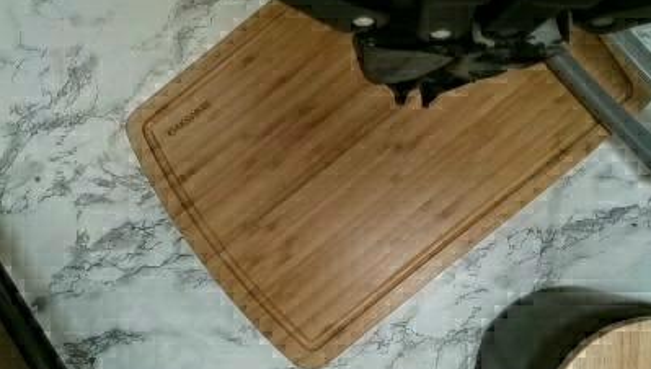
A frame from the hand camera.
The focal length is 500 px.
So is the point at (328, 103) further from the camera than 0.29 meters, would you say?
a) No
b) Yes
b
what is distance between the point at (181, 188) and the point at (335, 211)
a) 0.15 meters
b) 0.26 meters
a
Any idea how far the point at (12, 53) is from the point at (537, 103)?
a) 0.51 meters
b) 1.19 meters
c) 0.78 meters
a
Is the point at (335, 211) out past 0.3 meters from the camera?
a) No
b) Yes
b
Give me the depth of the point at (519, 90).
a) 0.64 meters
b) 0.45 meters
b
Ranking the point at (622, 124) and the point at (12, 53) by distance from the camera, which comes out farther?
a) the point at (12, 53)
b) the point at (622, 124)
a
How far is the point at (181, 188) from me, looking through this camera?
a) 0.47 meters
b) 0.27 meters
a
